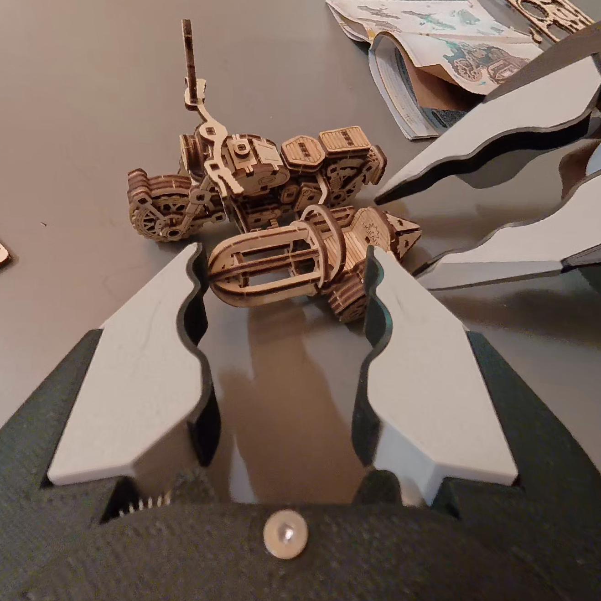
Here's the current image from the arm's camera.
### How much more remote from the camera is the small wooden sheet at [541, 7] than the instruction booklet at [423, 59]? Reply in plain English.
The range offset of the small wooden sheet at [541, 7] beyond the instruction booklet at [423, 59] is 14 cm.

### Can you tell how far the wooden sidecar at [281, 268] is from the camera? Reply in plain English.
The distance between the lens and the wooden sidecar at [281, 268] is 15 cm.

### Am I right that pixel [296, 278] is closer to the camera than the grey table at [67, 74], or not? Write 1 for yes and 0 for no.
1

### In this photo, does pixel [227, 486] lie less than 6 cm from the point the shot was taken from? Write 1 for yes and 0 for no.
0

